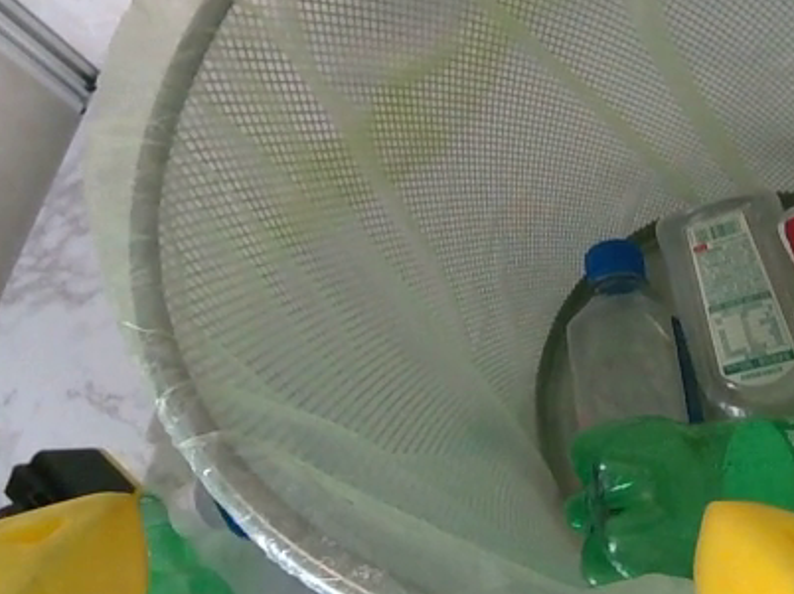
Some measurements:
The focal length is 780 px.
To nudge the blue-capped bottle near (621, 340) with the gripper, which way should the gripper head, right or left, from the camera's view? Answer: Right.
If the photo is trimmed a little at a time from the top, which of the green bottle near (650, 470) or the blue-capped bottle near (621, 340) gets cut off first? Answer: The blue-capped bottle.
